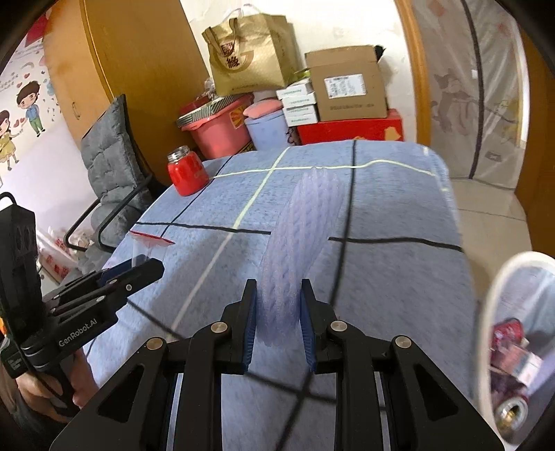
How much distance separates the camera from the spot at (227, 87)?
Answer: 0.670 m
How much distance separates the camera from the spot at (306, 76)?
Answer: 0.602 m
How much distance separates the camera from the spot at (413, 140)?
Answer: 0.712 m
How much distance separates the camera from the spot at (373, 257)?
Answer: 0.200 m
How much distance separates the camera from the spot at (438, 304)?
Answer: 0.140 m
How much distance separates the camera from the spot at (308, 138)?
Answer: 0.752 m
